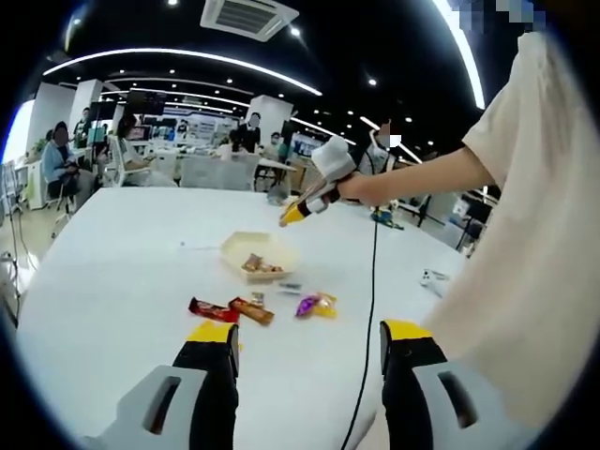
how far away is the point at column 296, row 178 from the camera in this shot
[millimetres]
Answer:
4723 millimetres
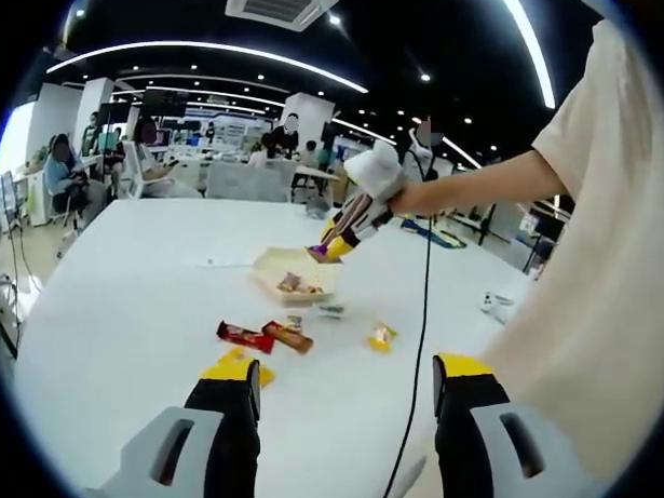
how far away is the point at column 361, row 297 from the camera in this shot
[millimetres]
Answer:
547 millimetres
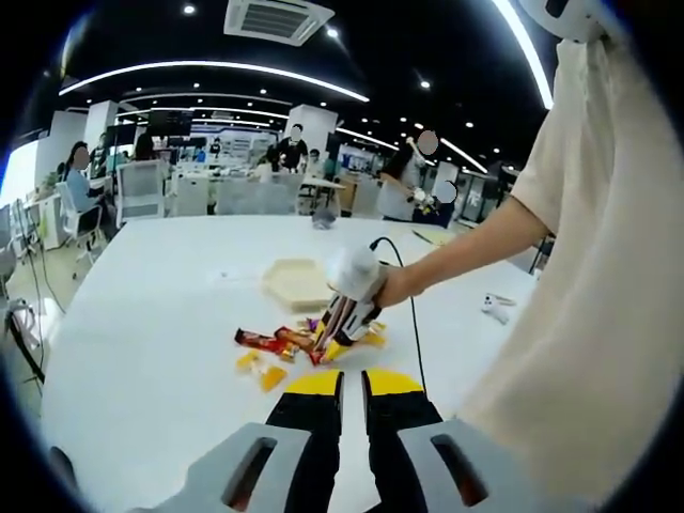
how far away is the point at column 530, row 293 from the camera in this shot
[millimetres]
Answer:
968 millimetres
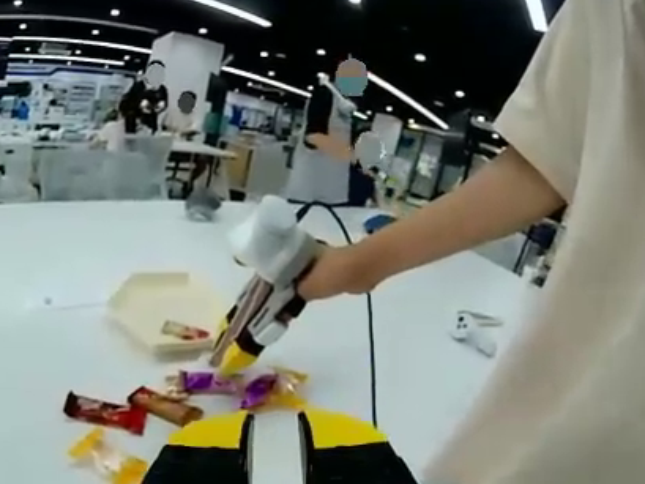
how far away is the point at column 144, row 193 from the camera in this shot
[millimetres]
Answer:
1132 millimetres
